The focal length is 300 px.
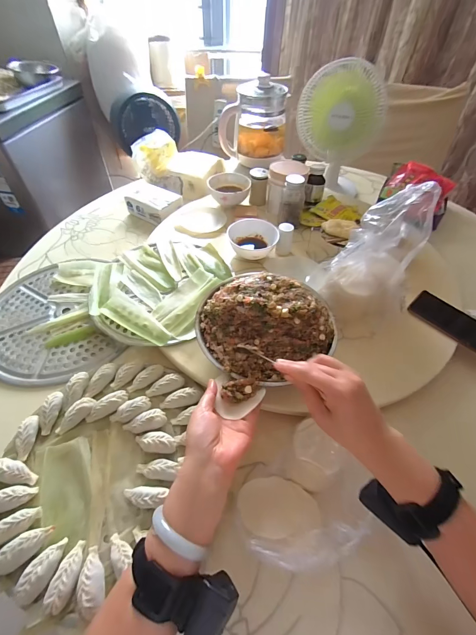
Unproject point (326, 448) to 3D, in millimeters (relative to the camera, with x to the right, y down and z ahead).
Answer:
(118, 176, 401)

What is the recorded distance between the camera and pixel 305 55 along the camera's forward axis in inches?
50.67

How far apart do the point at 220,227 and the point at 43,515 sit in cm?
61.7

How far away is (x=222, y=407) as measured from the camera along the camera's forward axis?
40.5 centimetres

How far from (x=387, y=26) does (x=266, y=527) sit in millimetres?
1656

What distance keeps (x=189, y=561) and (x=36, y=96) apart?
1389mm

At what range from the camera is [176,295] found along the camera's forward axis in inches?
23.35

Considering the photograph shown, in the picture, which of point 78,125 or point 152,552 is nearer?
point 152,552

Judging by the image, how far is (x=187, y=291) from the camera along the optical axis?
1.972 ft

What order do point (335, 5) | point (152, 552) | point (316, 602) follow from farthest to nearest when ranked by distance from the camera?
1. point (335, 5)
2. point (316, 602)
3. point (152, 552)

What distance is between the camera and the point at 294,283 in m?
0.462

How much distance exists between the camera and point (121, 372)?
500mm

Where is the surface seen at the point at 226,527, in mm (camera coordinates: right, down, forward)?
(-15, 272, 387)

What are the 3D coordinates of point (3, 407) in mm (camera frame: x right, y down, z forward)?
(-393, 151, 502)

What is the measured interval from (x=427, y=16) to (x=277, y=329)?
1383 millimetres

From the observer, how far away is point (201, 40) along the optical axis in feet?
4.609

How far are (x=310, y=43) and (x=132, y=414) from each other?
159.1 cm

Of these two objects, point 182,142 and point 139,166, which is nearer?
point 139,166

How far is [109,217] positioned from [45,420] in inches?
22.28

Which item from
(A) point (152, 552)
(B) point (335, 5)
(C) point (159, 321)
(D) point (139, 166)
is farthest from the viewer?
(B) point (335, 5)

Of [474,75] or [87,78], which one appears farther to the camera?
[87,78]

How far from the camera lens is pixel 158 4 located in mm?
1346

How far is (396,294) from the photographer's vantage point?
0.463m
